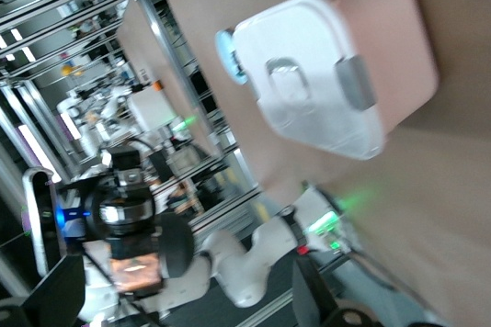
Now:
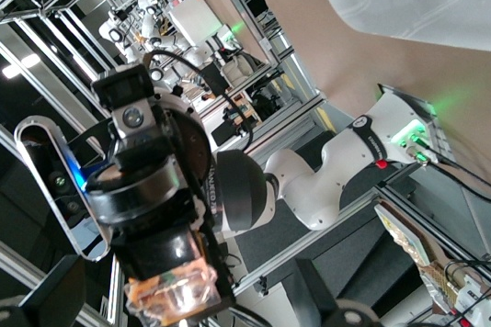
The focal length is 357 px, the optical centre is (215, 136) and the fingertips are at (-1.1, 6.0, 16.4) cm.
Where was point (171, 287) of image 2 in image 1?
[134, 268]
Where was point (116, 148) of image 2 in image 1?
[119, 189]
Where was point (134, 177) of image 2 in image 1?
[130, 204]
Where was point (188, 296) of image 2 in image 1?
[142, 276]
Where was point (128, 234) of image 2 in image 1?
[120, 233]
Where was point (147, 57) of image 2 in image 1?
[125, 141]
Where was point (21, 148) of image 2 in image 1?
[28, 187]
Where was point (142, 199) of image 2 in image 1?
[131, 215]
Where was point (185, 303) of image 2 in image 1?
[139, 279]
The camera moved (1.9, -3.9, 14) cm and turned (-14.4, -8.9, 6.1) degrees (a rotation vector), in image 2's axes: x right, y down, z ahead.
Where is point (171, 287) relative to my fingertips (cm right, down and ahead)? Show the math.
In image 1: (134, 268)
Lens distortion: small
Corrected for the turn = (134, 268) rotated by (14.4, 8.9, -6.1) degrees = (203, 176)
Parallax in y = 176 − 287 = -111 px
Pixels from centre = 176 − 136 = 40 px
Depth = (focal length × move down − pixels from centre × move ahead) ÷ parallax = (357 × (-3.9) − 40 × 14) ÷ (-111) = (-1392.3 − 560) ÷ (-111) = -1952.3 ÷ (-111) = 17.6 cm
Right of the camera = (x − centre x) × depth ÷ focal length = (171 − 215) × 17.6 ÷ 357 = -2.2 cm
Down from the camera = (y − centre y) × depth ÷ focal length = (287 − 136) × 17.6 ÷ 357 = 7.4 cm
Offset = (right, down, depth) − fingertips = (-2.2, 7.4, 17.6) − (-1.1, 6.0, 16.4) = (-1.1, 1.4, 1.2) cm
If I closed now, would that point be between the fingertips? maybe
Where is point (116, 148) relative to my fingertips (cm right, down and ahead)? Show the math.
In image 1: (119, 189)
Lens distortion: small
Corrected for the turn = (119, 189) rotated by (14.4, 8.9, -6.1) degrees = (178, 105)
Parallax in x = 178 − 116 = 62 px
Pixels from centre = 178 − 215 = -37 px
Depth = (focal length × move right − pixels from centre × move ahead) ÷ parallax = (357 × 1.9 − (-37) × 14) ÷ 62 = (678.3 − (-518)) ÷ 62 = 1196.3 ÷ 62 = 19.3 cm
Right of the camera = (x − centre x) × depth ÷ focal length = (116 − 215) × 19.3 ÷ 357 = -5.4 cm
Down from the camera = (y − centre y) × depth ÷ focal length = (148 − 136) × 19.3 ÷ 357 = 0.6 cm
Offset = (right, down, depth) − fingertips = (-5.4, 0.6, 19.3) − (-1.1, 6.0, 16.4) = (-4.3, -5.4, 2.9) cm
If I closed now, would that point be between the fingertips? no
